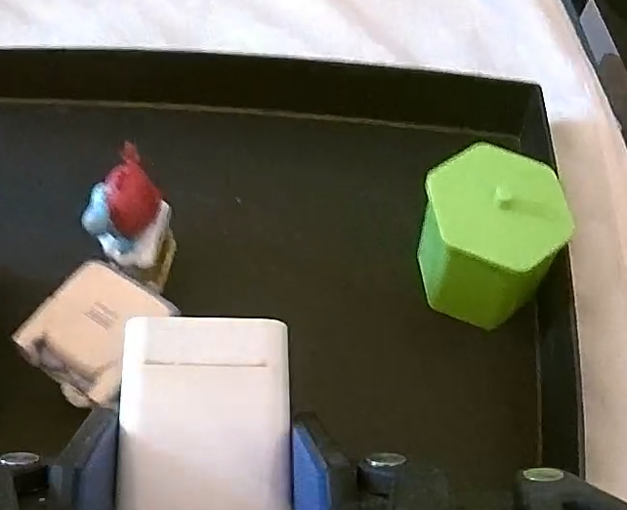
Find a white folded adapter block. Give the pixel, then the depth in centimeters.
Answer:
[204, 438], 12.3 centimeters

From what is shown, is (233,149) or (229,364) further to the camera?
(233,149)

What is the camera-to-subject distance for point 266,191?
30.5 cm

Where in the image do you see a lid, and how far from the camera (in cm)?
(493, 233), 24.1 cm

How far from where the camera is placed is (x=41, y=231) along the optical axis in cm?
28.9

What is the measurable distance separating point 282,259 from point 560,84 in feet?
0.539

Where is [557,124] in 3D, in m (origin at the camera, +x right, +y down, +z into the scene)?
(0.113, -0.059, 0.320)

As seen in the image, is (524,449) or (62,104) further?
(62,104)

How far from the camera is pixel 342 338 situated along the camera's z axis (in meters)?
0.267

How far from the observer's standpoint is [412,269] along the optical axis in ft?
0.938

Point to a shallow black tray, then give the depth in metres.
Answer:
[283, 77], 0.317 metres

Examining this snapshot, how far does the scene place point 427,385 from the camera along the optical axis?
258mm

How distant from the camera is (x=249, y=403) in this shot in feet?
0.418

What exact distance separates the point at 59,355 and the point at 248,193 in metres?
0.117

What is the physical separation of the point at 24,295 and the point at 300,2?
8.51 inches

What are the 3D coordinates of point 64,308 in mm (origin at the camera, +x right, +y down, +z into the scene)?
(-79, 17, 222)

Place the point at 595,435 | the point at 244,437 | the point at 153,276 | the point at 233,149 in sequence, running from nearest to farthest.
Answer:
the point at 244,437
the point at 595,435
the point at 153,276
the point at 233,149

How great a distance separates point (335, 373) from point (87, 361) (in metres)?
0.090

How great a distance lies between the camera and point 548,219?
0.245 m

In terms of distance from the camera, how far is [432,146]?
32.3 centimetres
